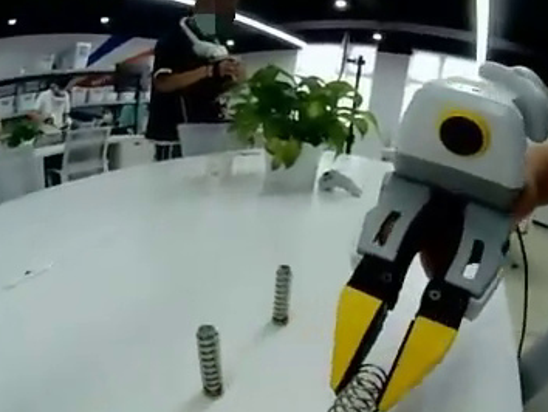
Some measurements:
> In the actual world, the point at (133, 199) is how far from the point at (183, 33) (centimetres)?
Approximately 103.9 centimetres.
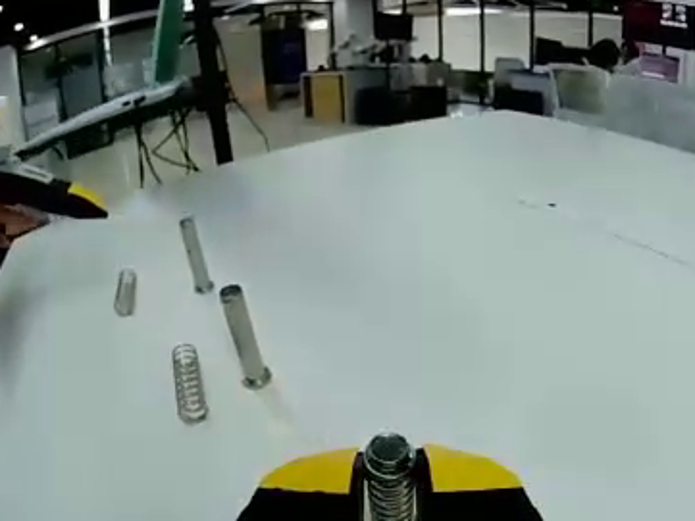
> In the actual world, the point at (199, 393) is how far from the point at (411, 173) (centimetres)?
Approximately 41.9 centimetres.
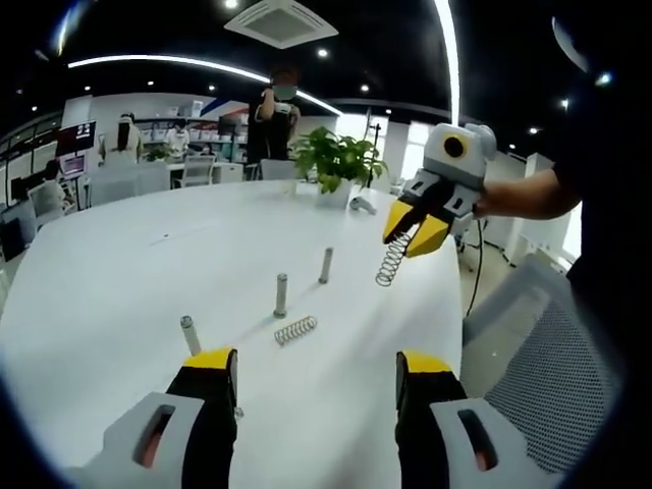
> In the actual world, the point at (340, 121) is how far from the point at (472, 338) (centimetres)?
Approximately 605.5 centimetres.
